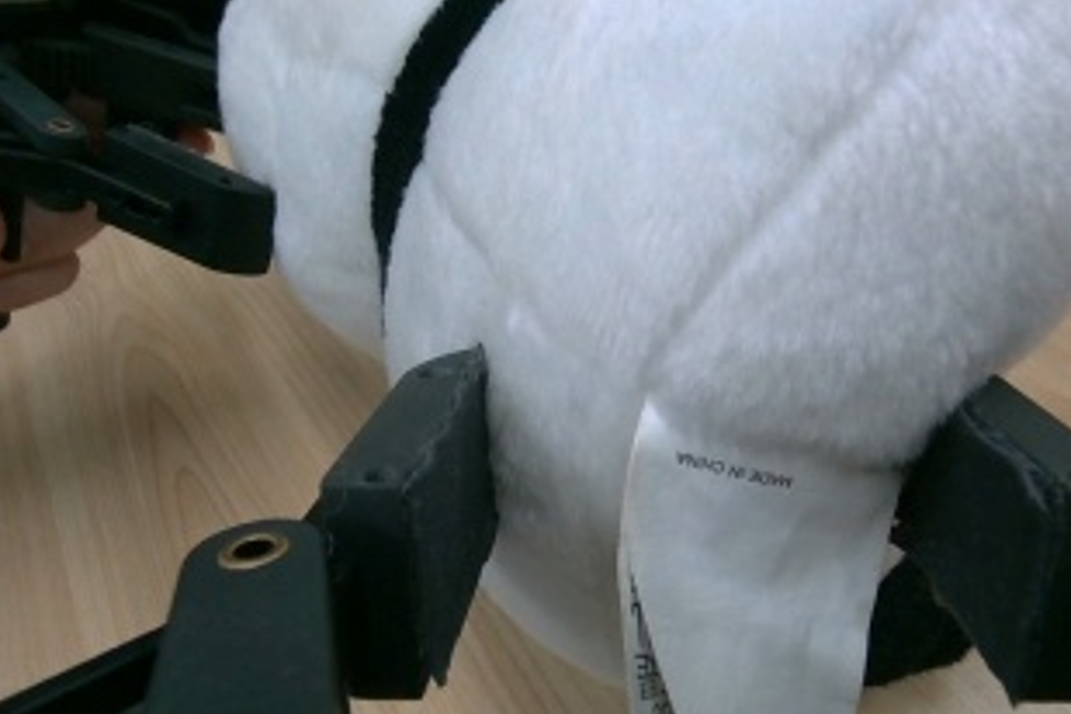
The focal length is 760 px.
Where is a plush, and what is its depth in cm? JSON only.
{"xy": [739, 178], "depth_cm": 8.9}
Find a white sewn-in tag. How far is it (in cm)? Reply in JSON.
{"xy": [753, 528], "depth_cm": 9.9}
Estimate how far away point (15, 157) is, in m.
0.166
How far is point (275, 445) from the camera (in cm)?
27.5
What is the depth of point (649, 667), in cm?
10.2
